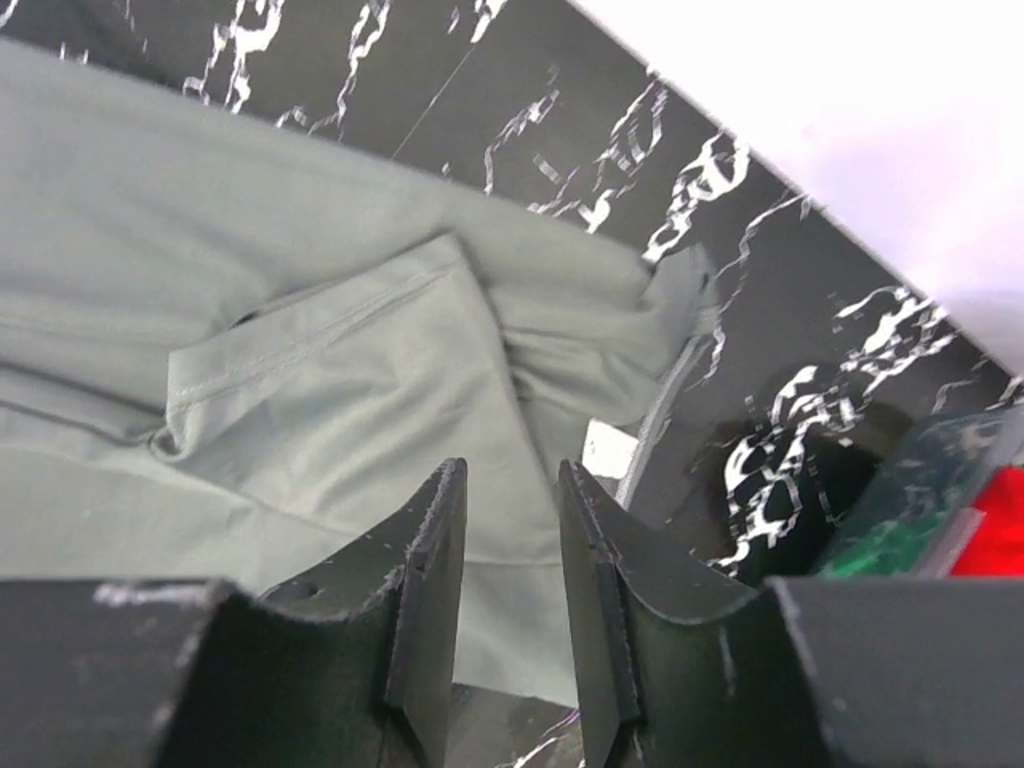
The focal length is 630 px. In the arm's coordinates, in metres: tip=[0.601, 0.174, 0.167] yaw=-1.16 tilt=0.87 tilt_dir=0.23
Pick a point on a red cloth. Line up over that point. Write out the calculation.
Red cloth: pixel (994, 552)
Where the gripper would land: (449, 426)
Error right in the image ≈ 0.194 m
Error up in the image ≈ -0.044 m
Image right, in the arm's axes = (cos(yaw), sin(yaw)) = (cos(-1.16), sin(-1.16)) = (0.399, -0.917)
Image up, in the arm's axes = (-sin(yaw), cos(yaw)) = (0.917, 0.399)
Move = error right * image right + error up * image up = 0.194 * (0.399, -0.917) + (-0.044) * (0.917, 0.399) = (0.037, -0.195) m
New position = tip + move = (0.601, 0.174) + (0.037, -0.195) = (0.638, -0.021) m
Distance to move = sqrt(0.037^2 + (-0.195)^2) = 0.198 m
Lined up already (within 0.02 m)? 0.198 >= 0.02, so no
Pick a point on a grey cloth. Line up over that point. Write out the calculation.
Grey cloth: pixel (261, 320)
Where the gripper would land: (449, 426)
Error right in the image ≈ -0.082 m
Error up in the image ≈ 0.049 m
Image right, in the arm's axes = (cos(yaw), sin(yaw)) = (cos(-1.16), sin(-1.16)) = (0.399, -0.917)
Image up, in the arm's axes = (-sin(yaw), cos(yaw)) = (0.917, 0.399)
Move = error right * image right + error up * image up = -0.082 * (0.399, -0.917) + 0.049 * (0.917, 0.399) = (0.012, 0.095) m
New position = tip + move = (0.601, 0.174) + (0.012, 0.095) = (0.613, 0.269) m
Distance to move = sqrt(0.012^2 + 0.095^2) = 0.096 m
Lined up already (within 0.02 m)? 0.096 >= 0.02, so no
